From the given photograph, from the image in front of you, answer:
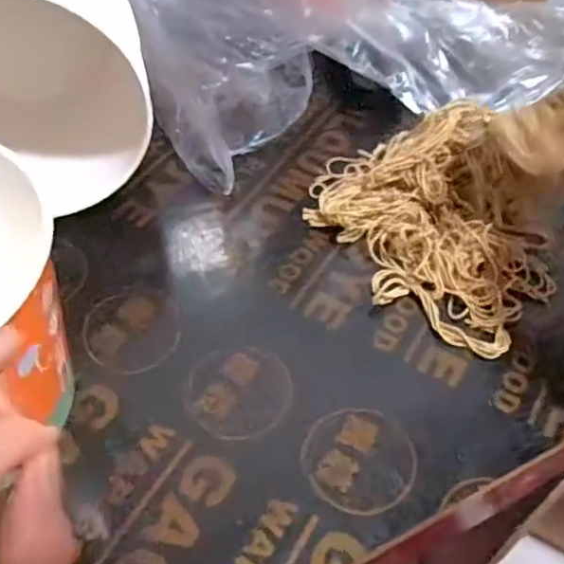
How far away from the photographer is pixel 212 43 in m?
0.576

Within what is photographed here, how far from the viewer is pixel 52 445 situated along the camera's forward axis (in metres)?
0.193

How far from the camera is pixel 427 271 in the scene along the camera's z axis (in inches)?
17.14

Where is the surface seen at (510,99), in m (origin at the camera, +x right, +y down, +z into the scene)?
(0.201, -0.161, 0.555)

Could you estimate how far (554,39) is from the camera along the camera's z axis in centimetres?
53.1

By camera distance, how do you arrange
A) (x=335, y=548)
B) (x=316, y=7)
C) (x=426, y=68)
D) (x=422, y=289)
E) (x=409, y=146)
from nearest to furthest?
(x=335, y=548)
(x=422, y=289)
(x=409, y=146)
(x=426, y=68)
(x=316, y=7)

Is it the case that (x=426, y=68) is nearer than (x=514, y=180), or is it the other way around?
(x=514, y=180)

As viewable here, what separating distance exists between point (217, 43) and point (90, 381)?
0.336 m

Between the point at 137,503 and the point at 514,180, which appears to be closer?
the point at 137,503

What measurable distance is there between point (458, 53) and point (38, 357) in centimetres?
42.8

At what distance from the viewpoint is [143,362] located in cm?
40.0

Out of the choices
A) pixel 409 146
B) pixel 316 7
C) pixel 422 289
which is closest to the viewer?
pixel 422 289

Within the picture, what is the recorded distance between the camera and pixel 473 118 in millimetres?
494

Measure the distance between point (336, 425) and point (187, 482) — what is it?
0.089m

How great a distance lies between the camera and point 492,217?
45.6 cm

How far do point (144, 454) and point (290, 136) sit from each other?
27.9 cm

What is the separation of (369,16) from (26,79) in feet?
0.947

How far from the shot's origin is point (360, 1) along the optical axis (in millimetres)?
584

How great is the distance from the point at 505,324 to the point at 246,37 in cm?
34.7

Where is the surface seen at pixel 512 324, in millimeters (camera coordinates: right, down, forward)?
(153, 28, 422)

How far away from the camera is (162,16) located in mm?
593

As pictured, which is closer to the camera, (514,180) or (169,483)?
(169,483)

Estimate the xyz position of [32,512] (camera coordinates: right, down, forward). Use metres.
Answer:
(-0.069, 0.064, 0.183)
